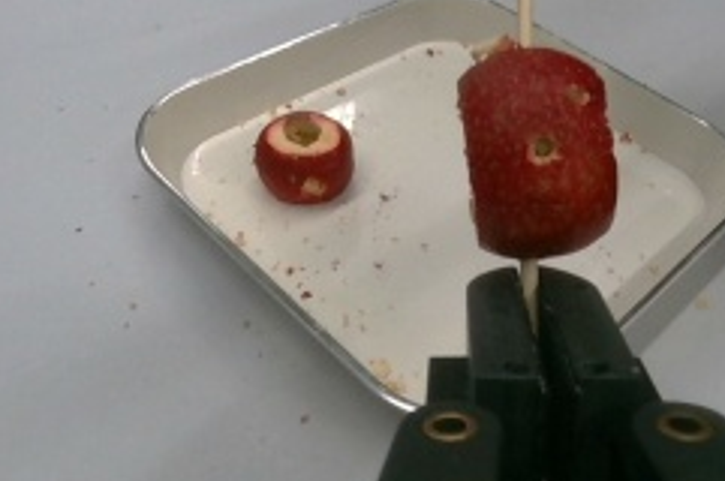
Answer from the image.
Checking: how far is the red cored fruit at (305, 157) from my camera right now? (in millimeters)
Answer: 186mm
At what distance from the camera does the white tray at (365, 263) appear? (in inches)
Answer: 7in
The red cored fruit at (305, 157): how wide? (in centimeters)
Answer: 3cm
